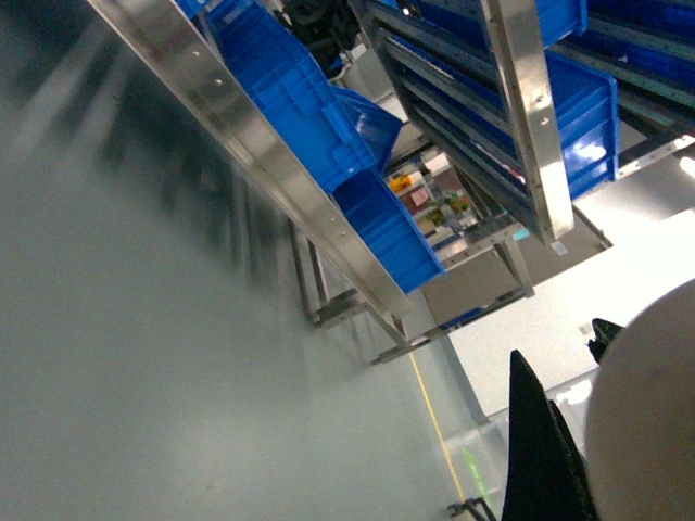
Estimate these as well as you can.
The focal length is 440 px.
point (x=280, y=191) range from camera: 1053 millimetres.
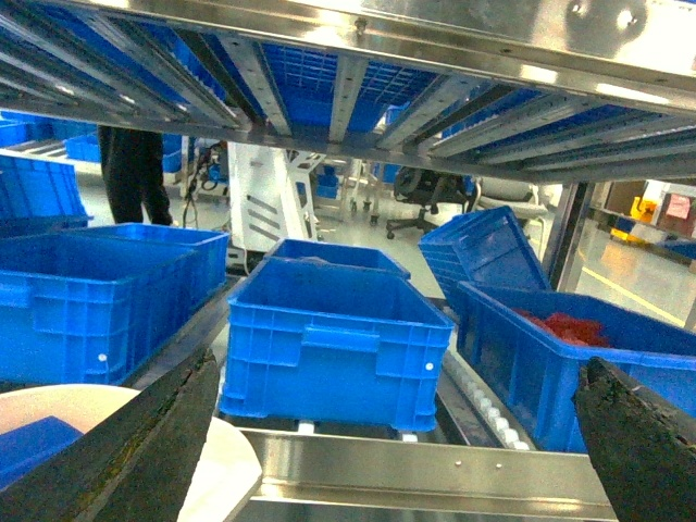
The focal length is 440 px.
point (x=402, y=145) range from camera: 1352 millimetres.
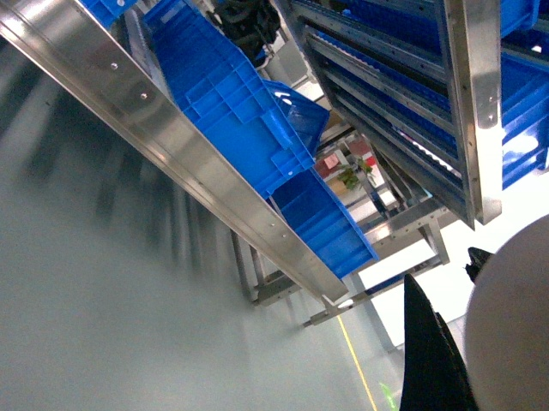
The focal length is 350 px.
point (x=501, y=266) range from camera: 90 millimetres.
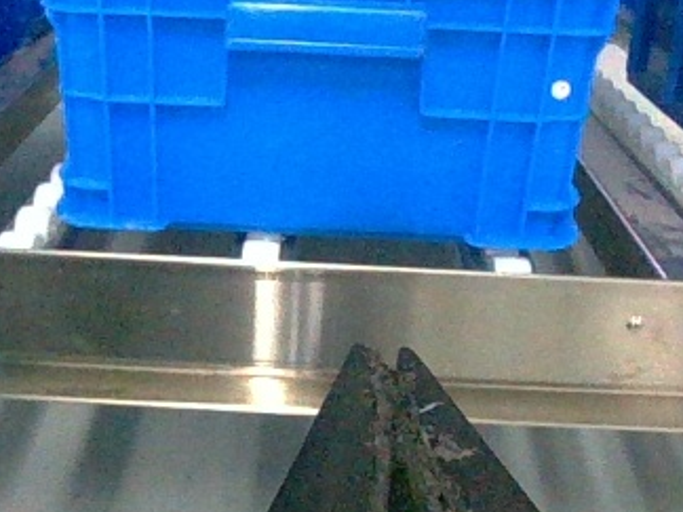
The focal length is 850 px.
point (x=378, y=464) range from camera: 82 millimetres.
